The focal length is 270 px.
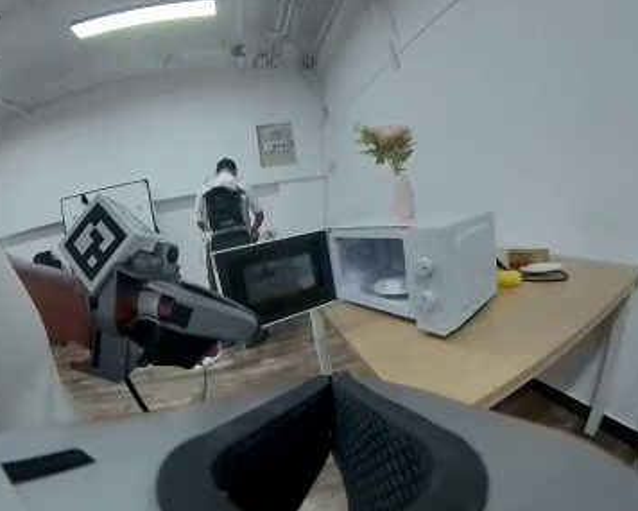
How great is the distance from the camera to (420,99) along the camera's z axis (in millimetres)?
1562

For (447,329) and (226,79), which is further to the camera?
(226,79)

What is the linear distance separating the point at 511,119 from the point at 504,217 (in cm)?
47.0

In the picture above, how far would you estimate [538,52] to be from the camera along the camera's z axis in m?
0.748

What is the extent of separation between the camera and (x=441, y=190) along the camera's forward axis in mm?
1560

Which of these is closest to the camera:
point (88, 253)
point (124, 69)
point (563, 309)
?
point (88, 253)

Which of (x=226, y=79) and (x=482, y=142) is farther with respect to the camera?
(x=226, y=79)

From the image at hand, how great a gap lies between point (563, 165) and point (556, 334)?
785 mm

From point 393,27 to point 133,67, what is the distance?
299.5 centimetres

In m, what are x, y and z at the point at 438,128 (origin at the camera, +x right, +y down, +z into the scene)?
(0.728, -0.777, 1.468)

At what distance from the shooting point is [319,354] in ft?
4.225

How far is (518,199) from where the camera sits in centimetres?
104.9

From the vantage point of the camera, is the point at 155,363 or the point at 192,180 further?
the point at 192,180

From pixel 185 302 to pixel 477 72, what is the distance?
1587mm

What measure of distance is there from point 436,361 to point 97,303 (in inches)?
20.65

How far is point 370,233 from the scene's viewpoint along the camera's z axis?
0.697 meters

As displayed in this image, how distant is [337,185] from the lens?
10.708 feet

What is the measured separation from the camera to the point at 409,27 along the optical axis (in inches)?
57.33

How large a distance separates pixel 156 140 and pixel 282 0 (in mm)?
2106

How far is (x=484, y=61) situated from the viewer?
101.9 centimetres

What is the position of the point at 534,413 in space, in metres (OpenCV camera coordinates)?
(0.953, 0.724, 0.921)

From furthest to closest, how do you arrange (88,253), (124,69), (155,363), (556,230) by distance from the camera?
(124,69) > (556,230) > (155,363) > (88,253)

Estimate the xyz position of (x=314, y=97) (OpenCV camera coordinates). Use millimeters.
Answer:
(-76, -2127, 3321)
